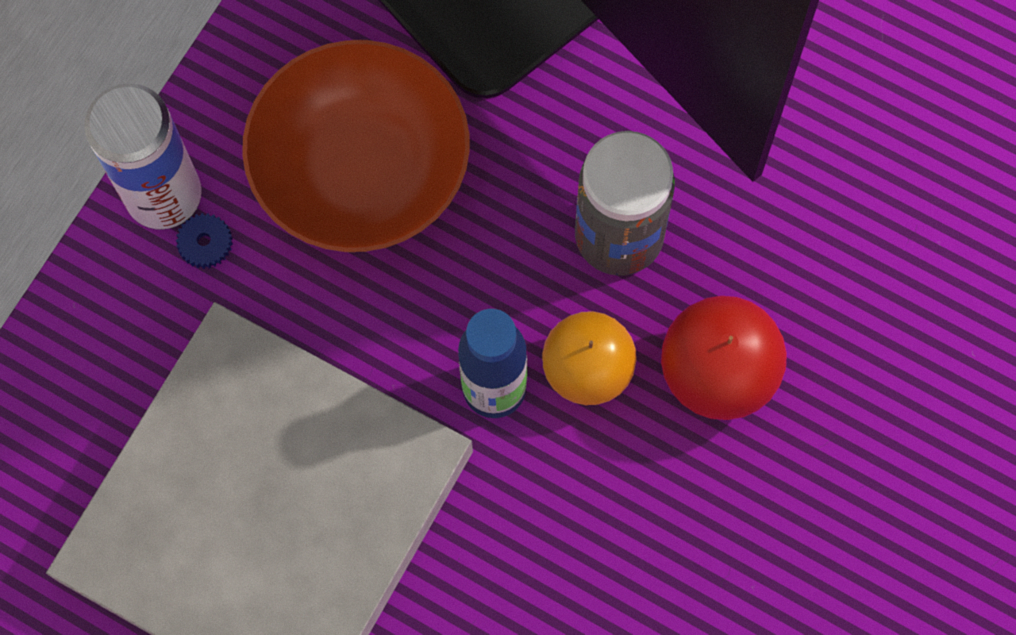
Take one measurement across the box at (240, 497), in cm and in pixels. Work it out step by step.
Physical span ≈ 19.7 cm
Endpoints: (131, 435), (395, 585)
Span in pixels = √((395 − 131)² + (585 − 435)²) = 304 px
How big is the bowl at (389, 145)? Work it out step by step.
Physical span ≈ 15.1 cm
Endpoints: (243, 145), (468, 145)
Span in pixels = 468 − 243 = 225 px
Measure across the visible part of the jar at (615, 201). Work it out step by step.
Physical span ≈ 5.8 cm
Endpoints: (578, 196), (670, 209)
Span in pixels = √((670 − 578)² + (209 − 196)²) = 93 px
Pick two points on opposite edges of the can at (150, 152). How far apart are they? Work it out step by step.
Physical span ≈ 5.1 cm
Endpoints: (107, 174), (180, 138)
Span in pixels = √((180 − 107)² + (174 − 138)²) = 81 px
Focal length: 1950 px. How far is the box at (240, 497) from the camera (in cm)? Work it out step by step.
Distance from the camera = focal length × physical span ÷ span in pixels = 1950 × 19.7 ÷ 304 = 126.4 cm
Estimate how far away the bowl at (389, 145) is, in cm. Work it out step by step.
Distance from the camera = focal length × physical span ÷ span in pixels = 1950 × 15.1 ÷ 225 = 130.9 cm
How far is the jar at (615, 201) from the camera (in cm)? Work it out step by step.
Distance from the camera = focal length × physical span ÷ span in pixels = 1950 × 5.8 ÷ 93 = 121.6 cm
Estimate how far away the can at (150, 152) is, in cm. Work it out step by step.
Distance from the camera = focal length × physical span ÷ span in pixels = 1950 × 5.1 ÷ 81 = 122.8 cm
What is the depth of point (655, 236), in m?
1.262
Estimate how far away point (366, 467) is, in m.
1.252
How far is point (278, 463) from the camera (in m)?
1.253
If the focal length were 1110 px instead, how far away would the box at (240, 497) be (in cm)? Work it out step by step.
Distance from the camera = focal length × physical span ÷ span in pixels = 1110 × 19.7 ÷ 304 = 71.9 cm
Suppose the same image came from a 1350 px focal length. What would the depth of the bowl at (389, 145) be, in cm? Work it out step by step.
Distance from the camera = focal length × physical span ÷ span in pixels = 1350 × 15.1 ÷ 225 = 90.6 cm
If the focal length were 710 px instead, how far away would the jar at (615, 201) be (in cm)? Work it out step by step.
Distance from the camera = focal length × physical span ÷ span in pixels = 710 × 5.8 ÷ 93 = 44.3 cm
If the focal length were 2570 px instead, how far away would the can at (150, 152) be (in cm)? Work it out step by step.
Distance from the camera = focal length × physical span ÷ span in pixels = 2570 × 5.1 ÷ 81 = 161.8 cm
